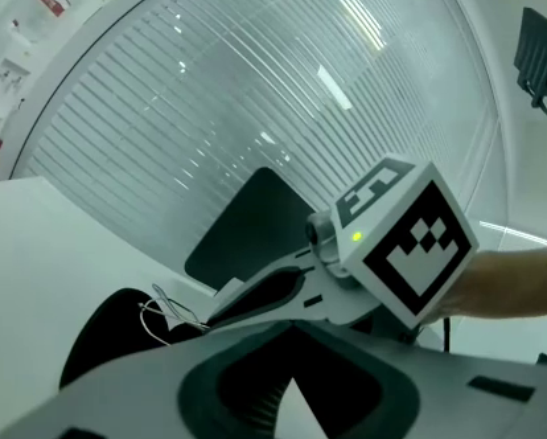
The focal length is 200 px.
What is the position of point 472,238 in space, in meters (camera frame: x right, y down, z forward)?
(0.108, 0.010, 0.079)

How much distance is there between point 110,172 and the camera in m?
0.282

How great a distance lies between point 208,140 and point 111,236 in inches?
9.36

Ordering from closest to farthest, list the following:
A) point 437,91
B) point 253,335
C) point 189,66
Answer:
point 253,335 → point 189,66 → point 437,91

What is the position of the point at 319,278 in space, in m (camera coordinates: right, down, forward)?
(0.030, 0.039, 0.127)

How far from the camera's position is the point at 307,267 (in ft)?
0.471

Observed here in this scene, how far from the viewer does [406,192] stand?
0.251ft

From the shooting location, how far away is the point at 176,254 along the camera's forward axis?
0.347 metres

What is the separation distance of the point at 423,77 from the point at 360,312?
743 millimetres

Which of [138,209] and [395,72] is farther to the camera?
[395,72]

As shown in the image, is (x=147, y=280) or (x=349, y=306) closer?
(x=349, y=306)

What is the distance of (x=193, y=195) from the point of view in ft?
1.109

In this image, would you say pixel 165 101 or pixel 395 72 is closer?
pixel 165 101

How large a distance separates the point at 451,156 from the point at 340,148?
0.558 m

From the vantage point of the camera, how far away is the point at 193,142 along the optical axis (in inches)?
12.50

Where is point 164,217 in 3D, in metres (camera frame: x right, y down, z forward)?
(-0.191, -0.004, 0.330)

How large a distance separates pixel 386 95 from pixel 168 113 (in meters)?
0.497

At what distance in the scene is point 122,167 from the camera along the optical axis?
0.945 feet

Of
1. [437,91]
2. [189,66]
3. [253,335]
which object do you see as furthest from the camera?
[437,91]

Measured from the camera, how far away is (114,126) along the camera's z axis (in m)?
0.267

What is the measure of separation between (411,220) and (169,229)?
14.12 inches

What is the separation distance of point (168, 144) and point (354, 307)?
34.9 cm

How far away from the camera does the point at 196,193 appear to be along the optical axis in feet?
1.113
